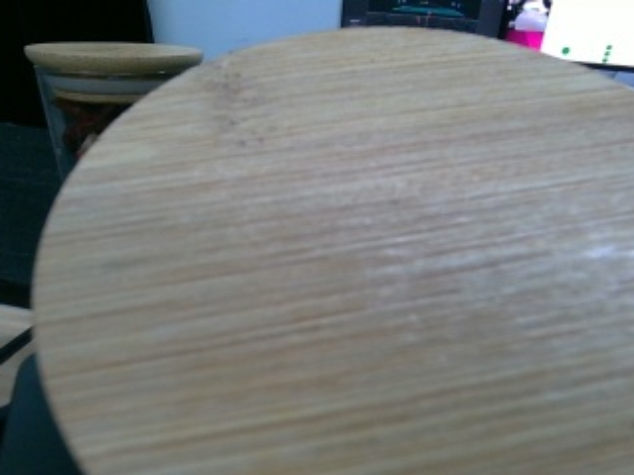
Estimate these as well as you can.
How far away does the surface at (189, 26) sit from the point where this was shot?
1.730m
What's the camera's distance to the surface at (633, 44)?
1.417m
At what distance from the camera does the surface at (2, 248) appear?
0.166m
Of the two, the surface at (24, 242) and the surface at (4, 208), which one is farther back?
the surface at (4, 208)
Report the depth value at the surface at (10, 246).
0.168m
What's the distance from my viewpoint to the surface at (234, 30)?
1.738m
